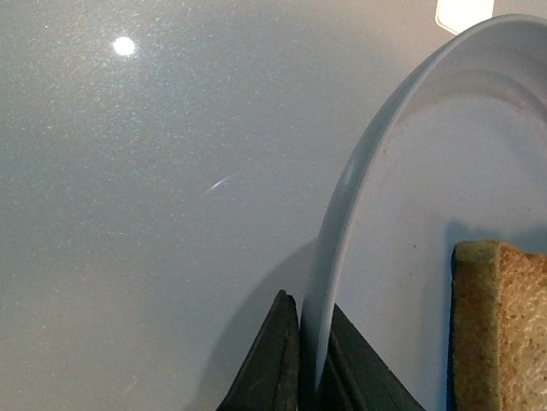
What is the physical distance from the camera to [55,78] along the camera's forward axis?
18.5 centimetres

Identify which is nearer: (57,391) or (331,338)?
(331,338)

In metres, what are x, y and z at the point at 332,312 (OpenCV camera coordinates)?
(0.012, 0.021, 0.085)

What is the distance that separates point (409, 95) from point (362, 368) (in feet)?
0.188

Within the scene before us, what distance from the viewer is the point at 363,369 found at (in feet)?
0.245

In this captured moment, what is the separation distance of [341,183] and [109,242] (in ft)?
0.406

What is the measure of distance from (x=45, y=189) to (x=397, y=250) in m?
0.143

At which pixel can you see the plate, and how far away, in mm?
(414, 196), 132 mm

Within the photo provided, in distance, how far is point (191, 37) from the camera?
8.34 inches

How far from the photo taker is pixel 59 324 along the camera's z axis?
0.171 metres

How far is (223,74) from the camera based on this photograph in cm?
21.4

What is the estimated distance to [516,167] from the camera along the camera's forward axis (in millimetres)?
168

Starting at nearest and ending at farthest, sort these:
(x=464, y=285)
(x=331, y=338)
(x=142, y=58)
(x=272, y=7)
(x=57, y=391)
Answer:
(x=331, y=338) → (x=464, y=285) → (x=57, y=391) → (x=142, y=58) → (x=272, y=7)

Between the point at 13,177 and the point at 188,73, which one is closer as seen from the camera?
the point at 13,177

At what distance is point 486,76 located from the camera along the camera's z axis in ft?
0.475

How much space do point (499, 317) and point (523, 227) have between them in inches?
2.26

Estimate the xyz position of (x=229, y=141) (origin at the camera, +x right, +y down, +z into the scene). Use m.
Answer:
(-0.021, -0.031, 0.209)

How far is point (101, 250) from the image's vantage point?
7.08 inches
